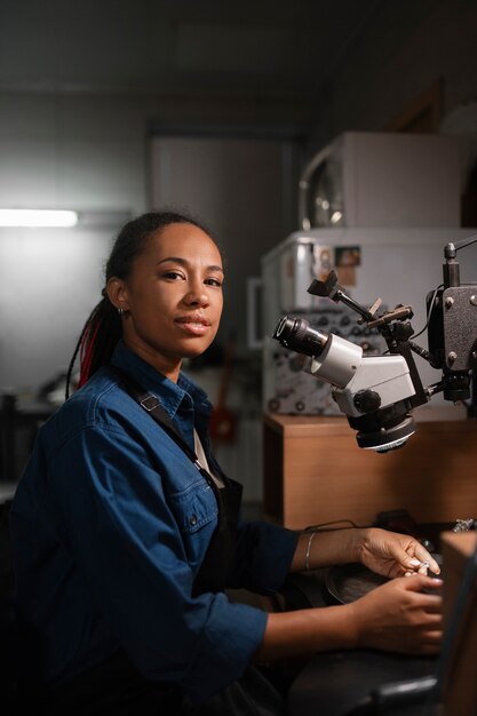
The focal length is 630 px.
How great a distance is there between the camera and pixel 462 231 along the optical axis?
187cm

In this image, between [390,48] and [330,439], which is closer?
[330,439]

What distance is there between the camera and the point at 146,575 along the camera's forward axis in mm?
798

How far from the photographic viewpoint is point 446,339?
1.04 meters

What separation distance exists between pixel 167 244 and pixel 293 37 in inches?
105

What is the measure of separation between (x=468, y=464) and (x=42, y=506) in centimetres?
93

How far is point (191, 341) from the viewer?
1.01 meters

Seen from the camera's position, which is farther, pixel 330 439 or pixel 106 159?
pixel 106 159

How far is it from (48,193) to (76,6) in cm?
131

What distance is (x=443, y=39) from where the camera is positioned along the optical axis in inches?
89.5

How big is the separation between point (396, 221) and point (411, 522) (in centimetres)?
108

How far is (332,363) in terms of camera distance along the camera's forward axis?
95 centimetres

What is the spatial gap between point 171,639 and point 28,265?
350cm

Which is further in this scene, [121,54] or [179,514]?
[121,54]

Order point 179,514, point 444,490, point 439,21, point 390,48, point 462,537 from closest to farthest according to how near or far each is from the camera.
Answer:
1. point 462,537
2. point 179,514
3. point 444,490
4. point 439,21
5. point 390,48

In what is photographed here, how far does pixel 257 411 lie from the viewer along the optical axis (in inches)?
147

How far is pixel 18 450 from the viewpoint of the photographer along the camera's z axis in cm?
385

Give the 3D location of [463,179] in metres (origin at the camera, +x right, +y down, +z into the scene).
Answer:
(0.72, -0.57, 2.02)

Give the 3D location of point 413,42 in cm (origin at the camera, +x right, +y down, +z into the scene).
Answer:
(72, -129, 259)

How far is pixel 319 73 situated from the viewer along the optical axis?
3.70m

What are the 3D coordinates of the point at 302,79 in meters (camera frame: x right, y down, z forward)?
(0.38, -1.67, 3.78)

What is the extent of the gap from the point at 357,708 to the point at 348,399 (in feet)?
1.39

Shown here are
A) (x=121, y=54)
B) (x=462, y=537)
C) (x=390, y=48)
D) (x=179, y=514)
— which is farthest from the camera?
(x=121, y=54)
